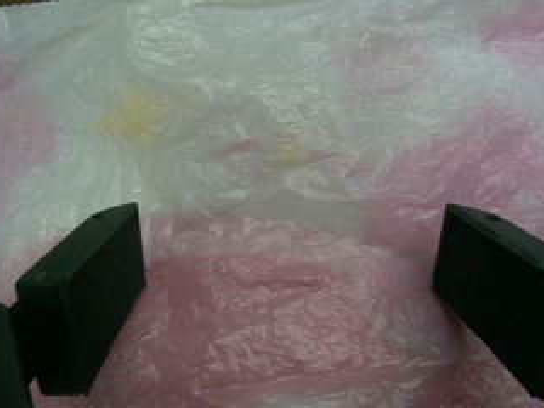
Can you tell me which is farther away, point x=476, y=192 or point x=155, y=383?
point x=476, y=192
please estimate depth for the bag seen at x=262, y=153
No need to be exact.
12 centimeters
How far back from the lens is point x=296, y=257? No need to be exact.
11 centimeters
